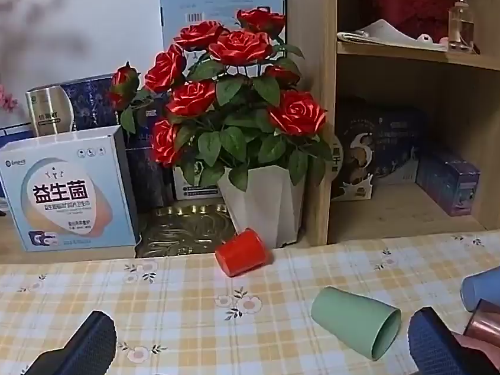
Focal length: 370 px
I'd like to know the width of the red cup near (244,253).
A: 76 mm B: 168 mm
A
The red cup near (244,253) and the green cup near (362,322): which of them is farther from the lens?
A: the red cup B: the green cup
A
